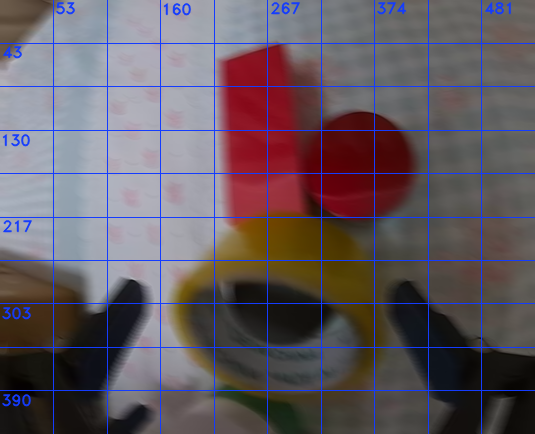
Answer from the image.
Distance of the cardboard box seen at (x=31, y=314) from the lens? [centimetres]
17.7cm
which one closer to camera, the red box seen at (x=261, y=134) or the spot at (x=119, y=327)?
the spot at (x=119, y=327)
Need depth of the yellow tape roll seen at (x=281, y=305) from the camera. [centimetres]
12.4cm
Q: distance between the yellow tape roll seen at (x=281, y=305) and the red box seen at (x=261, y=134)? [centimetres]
8.3cm
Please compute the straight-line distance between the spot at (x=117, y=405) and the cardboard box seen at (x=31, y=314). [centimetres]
11.6cm
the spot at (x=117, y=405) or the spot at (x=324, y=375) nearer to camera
the spot at (x=324, y=375)
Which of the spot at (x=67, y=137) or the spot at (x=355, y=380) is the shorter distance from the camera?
the spot at (x=355, y=380)
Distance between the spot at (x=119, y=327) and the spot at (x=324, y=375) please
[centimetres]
8.9cm
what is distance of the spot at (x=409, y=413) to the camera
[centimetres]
12.5cm
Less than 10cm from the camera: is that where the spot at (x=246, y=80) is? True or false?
false
